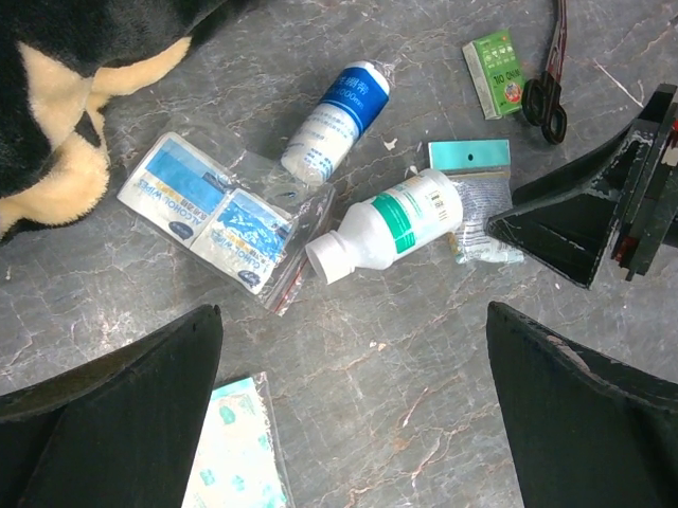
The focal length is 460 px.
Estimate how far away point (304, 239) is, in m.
0.294
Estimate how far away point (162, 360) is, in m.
0.103
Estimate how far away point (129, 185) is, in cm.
26.4
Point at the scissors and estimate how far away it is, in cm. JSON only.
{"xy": [546, 113], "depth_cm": 35.4}
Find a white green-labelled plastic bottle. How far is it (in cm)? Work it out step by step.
Pixel: (392, 222)
Edge pixels: (312, 265), (457, 192)
Span in pixels = sqrt((457 - 312)**2 + (265 - 192)**2) = 162 px
Real span ~ 10.3 cm
Distance = focal length * real span / span in pixels = 460 * 10.3 / 162 = 29.2 cm
